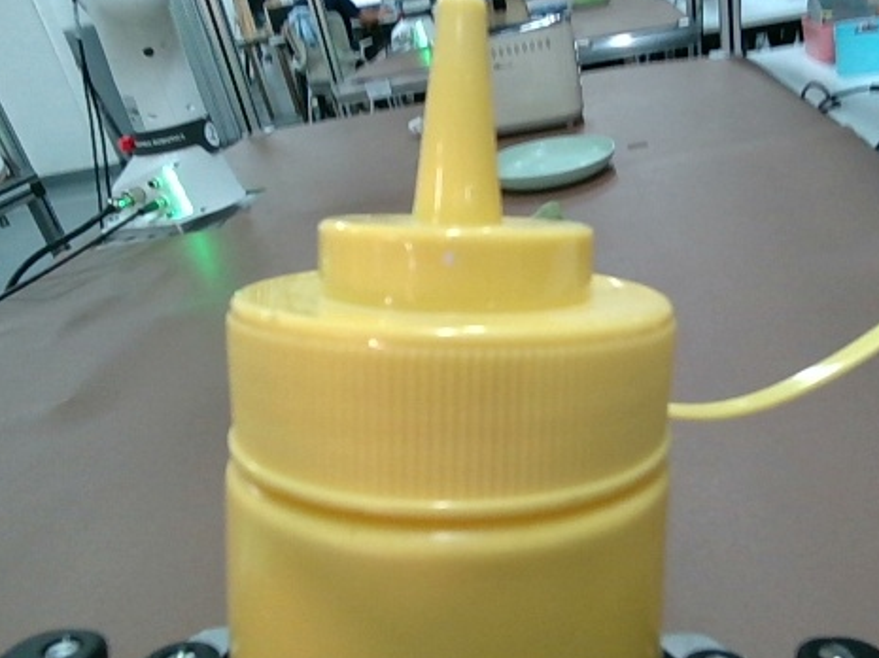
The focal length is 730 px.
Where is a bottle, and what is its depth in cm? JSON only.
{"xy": [448, 441], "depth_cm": 7.4}
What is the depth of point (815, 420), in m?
0.464
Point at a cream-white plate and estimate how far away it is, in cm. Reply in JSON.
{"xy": [545, 163], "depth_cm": 104.4}
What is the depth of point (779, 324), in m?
0.577
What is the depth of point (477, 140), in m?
0.090
